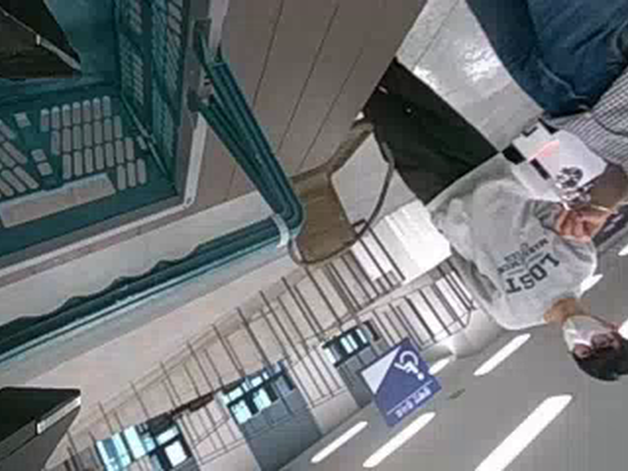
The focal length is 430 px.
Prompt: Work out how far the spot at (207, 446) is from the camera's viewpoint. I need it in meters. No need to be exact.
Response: 6.6m.

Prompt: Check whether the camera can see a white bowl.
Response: No.

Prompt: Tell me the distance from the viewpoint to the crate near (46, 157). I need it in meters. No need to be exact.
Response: 0.3m.

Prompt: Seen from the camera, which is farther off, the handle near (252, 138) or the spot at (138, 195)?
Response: The spot at (138, 195).

